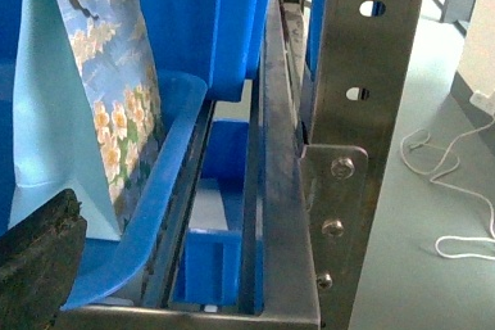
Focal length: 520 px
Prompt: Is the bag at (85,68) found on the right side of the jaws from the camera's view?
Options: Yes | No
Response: No

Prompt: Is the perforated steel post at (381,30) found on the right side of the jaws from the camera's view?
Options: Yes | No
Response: Yes

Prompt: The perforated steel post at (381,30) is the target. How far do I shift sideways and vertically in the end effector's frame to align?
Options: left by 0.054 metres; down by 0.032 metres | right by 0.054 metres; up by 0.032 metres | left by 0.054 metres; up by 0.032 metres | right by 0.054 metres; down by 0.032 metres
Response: right by 0.054 metres; down by 0.032 metres

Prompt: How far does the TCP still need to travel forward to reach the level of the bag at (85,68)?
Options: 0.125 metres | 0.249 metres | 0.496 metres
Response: 0.125 metres

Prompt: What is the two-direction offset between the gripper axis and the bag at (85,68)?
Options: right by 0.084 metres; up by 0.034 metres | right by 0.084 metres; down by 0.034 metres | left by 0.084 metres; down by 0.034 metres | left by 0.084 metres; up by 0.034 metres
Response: left by 0.084 metres; down by 0.034 metres

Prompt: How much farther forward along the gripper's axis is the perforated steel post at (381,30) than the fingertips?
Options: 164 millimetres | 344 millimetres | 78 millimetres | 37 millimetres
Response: 164 millimetres

